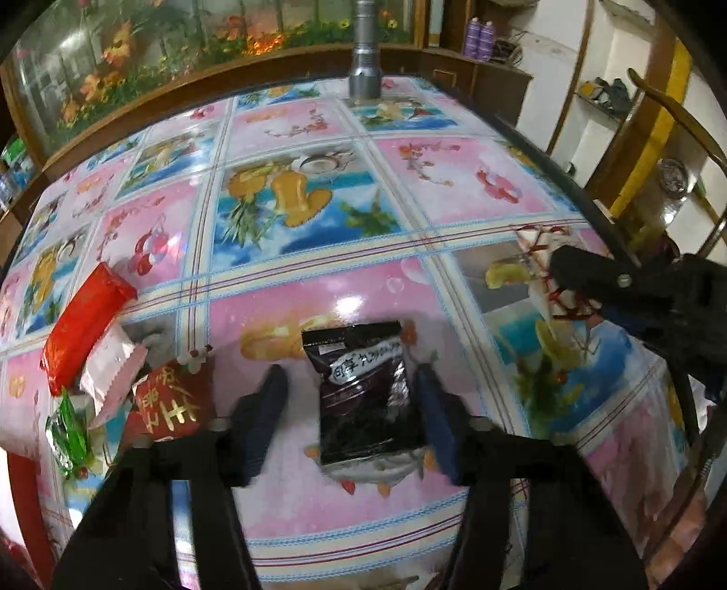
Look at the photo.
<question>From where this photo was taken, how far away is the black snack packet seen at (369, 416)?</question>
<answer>10.3 centimeters.</answer>
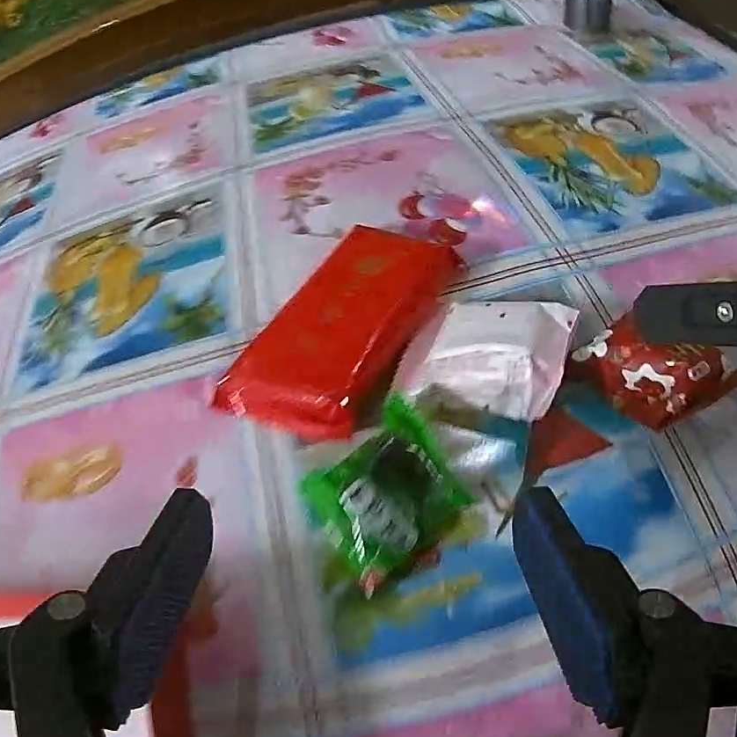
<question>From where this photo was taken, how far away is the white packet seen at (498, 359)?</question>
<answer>17.9 centimeters.</answer>
